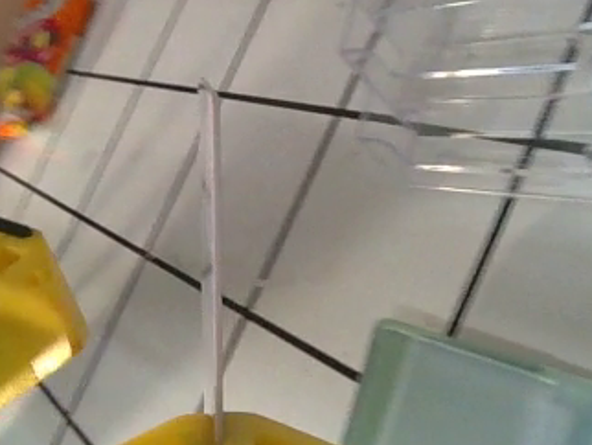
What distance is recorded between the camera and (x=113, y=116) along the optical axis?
19.48 inches

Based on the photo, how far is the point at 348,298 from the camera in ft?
0.95

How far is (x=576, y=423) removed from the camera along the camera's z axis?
0.21 m

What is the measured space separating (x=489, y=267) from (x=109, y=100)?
0.34m

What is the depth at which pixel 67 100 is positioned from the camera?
56.6 centimetres

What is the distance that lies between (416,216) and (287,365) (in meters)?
0.08

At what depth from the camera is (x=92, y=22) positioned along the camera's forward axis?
59.0cm

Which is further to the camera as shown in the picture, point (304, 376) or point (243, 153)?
point (243, 153)

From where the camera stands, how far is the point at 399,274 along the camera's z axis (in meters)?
0.28

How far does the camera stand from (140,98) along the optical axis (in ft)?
1.56

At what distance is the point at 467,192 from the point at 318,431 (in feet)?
0.34

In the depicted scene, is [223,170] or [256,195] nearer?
[256,195]

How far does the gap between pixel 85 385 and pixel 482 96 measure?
0.26 metres

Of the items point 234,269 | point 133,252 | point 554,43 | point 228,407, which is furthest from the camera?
point 133,252

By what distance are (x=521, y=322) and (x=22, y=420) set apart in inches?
12.32

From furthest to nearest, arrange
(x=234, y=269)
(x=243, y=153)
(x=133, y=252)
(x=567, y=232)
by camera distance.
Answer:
(x=133, y=252)
(x=243, y=153)
(x=234, y=269)
(x=567, y=232)

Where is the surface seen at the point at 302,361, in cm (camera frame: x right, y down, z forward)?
(0.2, 5.5, 29.4)

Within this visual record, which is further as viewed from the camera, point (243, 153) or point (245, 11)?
point (245, 11)

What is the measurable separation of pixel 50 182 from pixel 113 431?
0.760ft

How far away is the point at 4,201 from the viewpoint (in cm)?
57.8

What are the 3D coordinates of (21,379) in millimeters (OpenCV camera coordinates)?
(-70, 40, 180)

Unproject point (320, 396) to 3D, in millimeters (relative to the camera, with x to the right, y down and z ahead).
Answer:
(9, 65, 281)

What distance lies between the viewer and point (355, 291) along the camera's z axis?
0.947 ft
